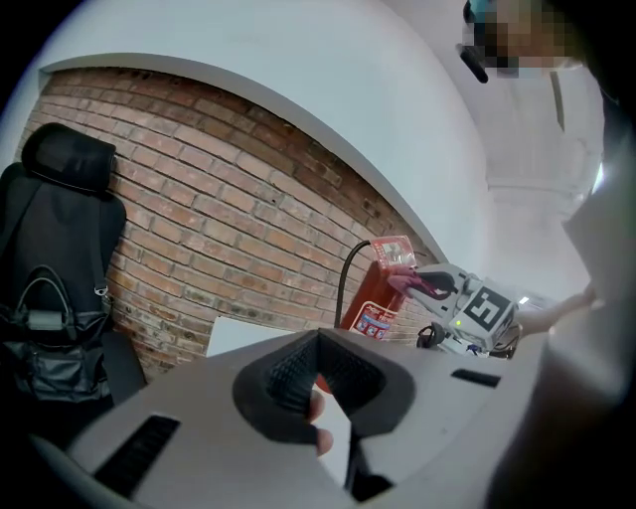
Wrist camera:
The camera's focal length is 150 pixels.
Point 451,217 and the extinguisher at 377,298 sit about 84.9 cm from each other.
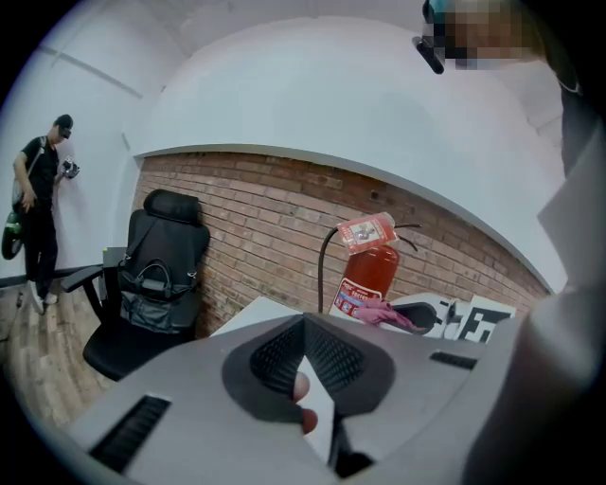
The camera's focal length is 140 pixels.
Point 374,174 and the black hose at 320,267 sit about 43.4 cm from each other.
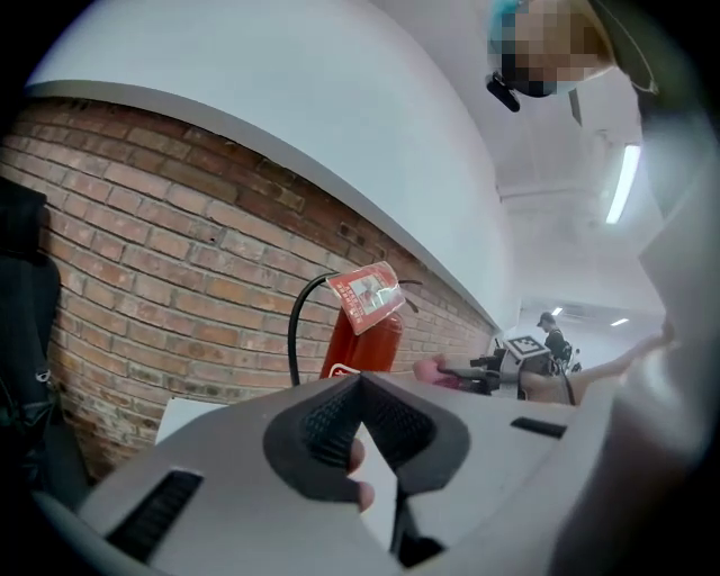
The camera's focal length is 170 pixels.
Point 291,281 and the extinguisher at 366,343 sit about 31.5 cm from each other.
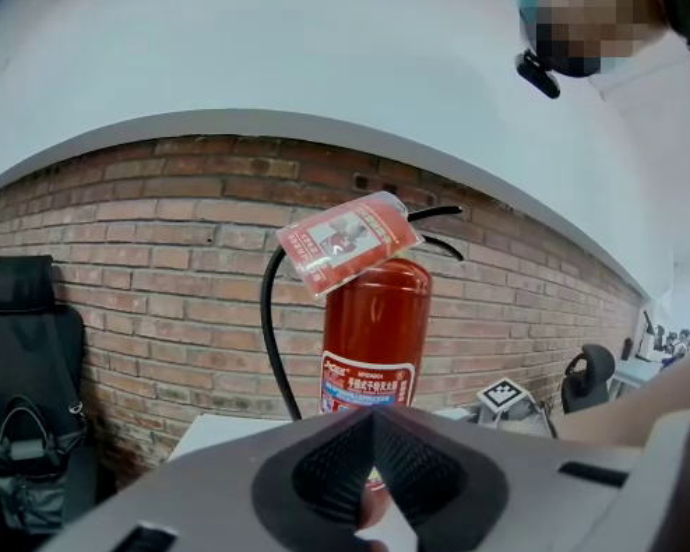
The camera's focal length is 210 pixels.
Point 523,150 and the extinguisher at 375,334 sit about 66.6 cm from each other.
